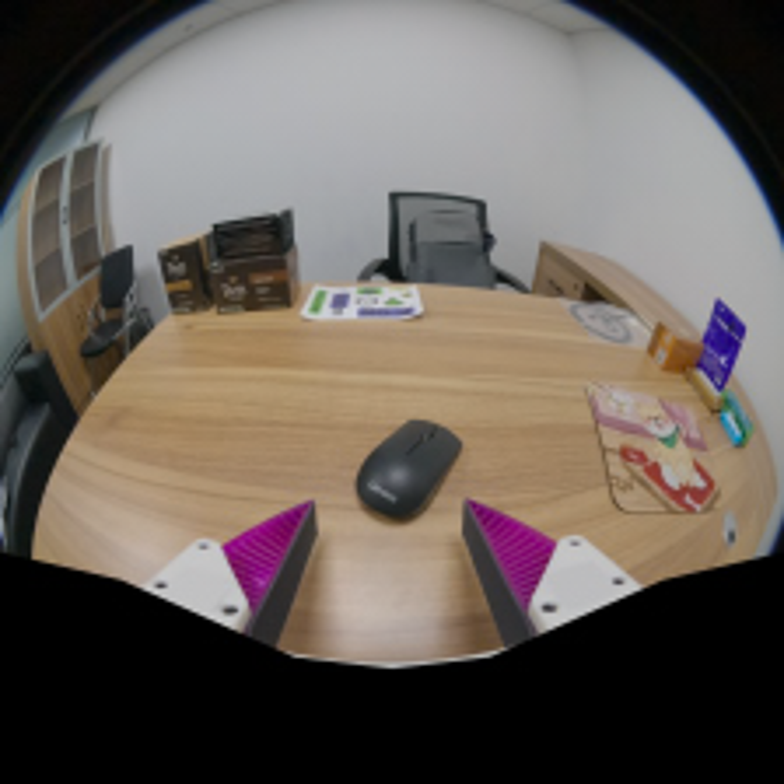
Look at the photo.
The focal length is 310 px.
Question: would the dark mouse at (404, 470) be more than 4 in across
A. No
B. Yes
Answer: A.

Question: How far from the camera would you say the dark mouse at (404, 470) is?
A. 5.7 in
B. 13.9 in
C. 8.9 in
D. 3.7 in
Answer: C.

